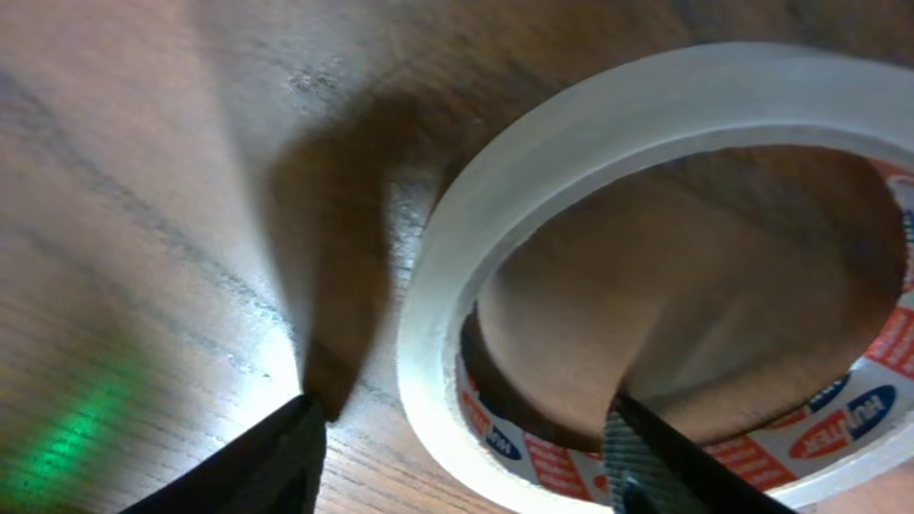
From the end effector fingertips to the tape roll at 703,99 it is 7.3 centimeters.
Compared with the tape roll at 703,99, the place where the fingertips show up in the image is lower.
